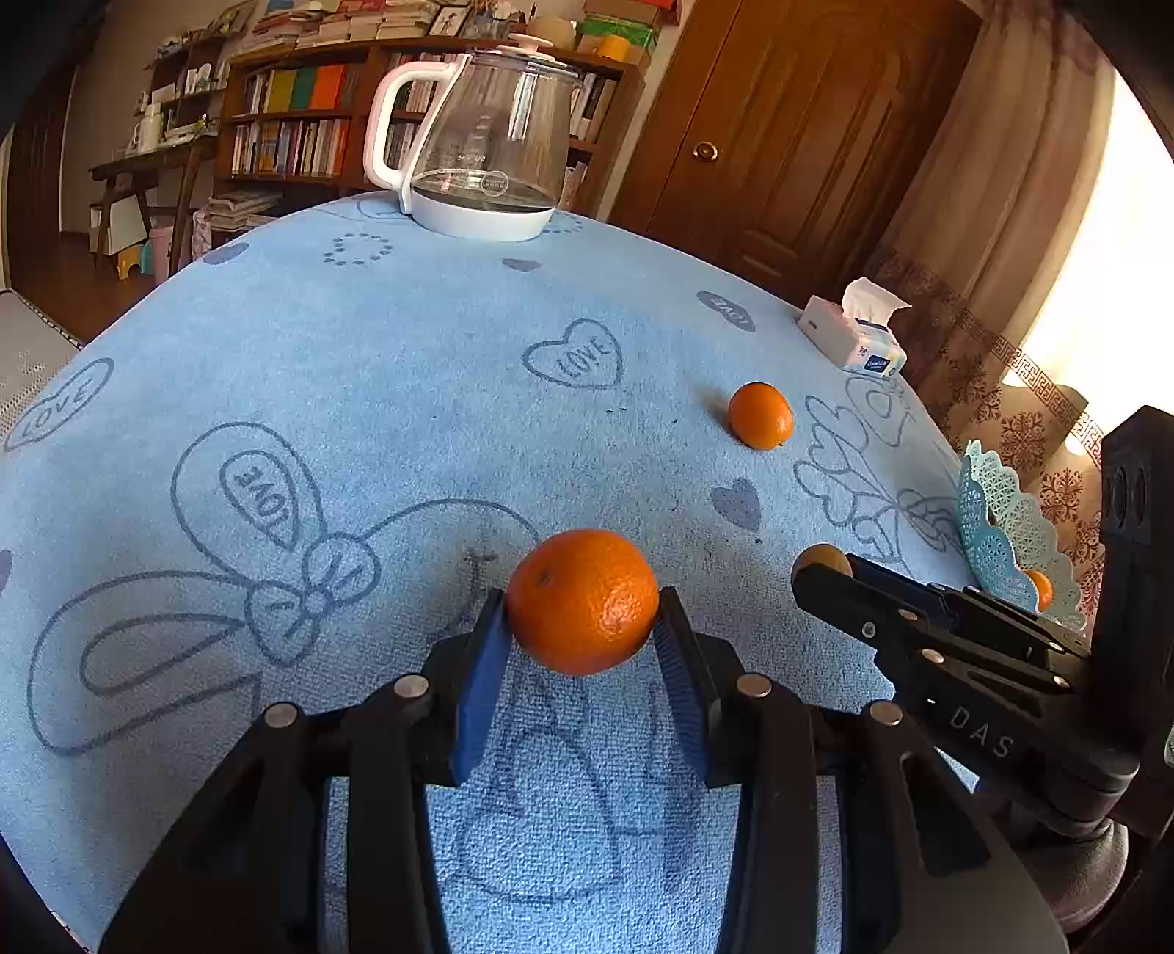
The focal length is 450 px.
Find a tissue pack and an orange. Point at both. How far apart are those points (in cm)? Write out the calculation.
Tissue pack: at (850, 332), depth ≈ 40.9 cm
Orange: at (580, 597), depth ≈ 10.0 cm
Difference in the image plane ≈ 34.9 cm
Depth difference = 40.9 - 10.0 = 30.9 cm
Straight-line distance = sqrt(difference in the image plane^2 + depth difference^2) = sqrt(34.9^2 + 30.9^2) = 46.6 cm
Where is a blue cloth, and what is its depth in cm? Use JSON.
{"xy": [287, 478], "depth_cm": 14.1}
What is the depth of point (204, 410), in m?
0.142
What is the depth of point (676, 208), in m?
1.194
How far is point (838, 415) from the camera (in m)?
0.328
